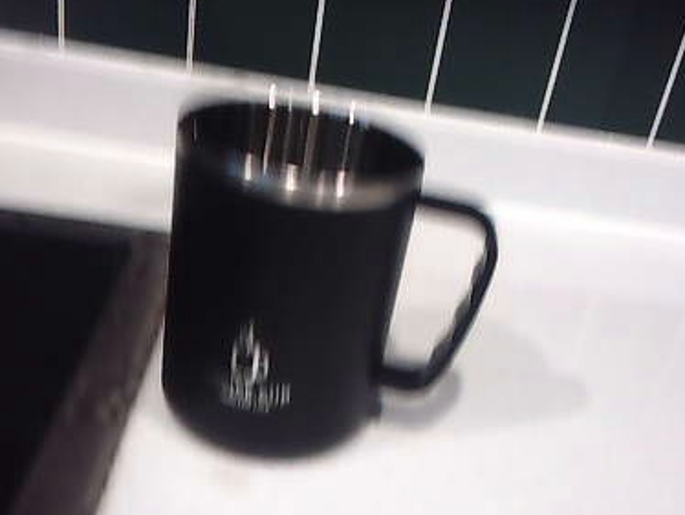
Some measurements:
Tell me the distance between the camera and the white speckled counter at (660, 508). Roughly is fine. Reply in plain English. The white speckled counter at (660, 508) lies at roughly 31 cm from the camera.
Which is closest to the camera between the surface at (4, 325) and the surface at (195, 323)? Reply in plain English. Depth-wise, of the surface at (4, 325) and the surface at (195, 323), the nearer is the surface at (195, 323).
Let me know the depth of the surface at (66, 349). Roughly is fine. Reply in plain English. The camera is separated from the surface at (66, 349) by 44 cm.
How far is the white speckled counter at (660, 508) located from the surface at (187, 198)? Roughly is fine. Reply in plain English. Measured point to point, the white speckled counter at (660, 508) and the surface at (187, 198) are 21 cm apart.
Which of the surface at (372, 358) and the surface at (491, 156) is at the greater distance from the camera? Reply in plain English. Of the two, the surface at (372, 358) and the surface at (491, 156), the farther is the surface at (491, 156).
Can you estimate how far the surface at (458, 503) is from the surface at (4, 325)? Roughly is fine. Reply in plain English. Measured point to point, the surface at (4, 325) and the surface at (458, 503) are 26 cm apart.
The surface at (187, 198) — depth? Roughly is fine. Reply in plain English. In this image, the depth of the surface at (187, 198) is roughly 27 cm.
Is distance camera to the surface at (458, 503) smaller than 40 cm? yes
